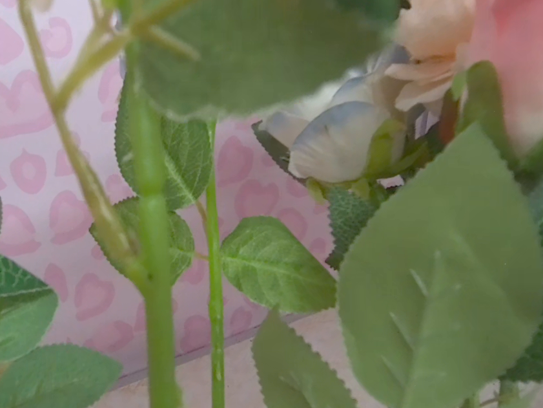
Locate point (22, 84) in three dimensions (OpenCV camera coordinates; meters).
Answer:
(-0.270, -0.124, 0.434)

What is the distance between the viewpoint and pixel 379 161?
8.40 inches

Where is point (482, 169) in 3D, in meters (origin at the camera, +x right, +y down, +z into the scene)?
(0.047, -0.007, 0.119)

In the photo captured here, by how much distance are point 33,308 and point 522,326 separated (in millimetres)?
126

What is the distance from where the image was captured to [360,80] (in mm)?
203

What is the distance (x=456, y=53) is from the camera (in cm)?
17.6

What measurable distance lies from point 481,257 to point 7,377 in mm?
135

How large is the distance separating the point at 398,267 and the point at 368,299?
0.012 metres

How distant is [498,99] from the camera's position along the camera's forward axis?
0.410 feet

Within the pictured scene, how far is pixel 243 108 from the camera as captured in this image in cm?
6.9

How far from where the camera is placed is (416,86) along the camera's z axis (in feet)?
0.636

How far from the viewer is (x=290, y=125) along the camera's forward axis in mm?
215

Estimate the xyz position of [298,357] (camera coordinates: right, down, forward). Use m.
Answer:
(0.007, 0.043, 0.131)

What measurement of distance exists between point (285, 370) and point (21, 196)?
1.452 feet

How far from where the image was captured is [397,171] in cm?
22.2

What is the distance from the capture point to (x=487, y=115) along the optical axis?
0.127 metres
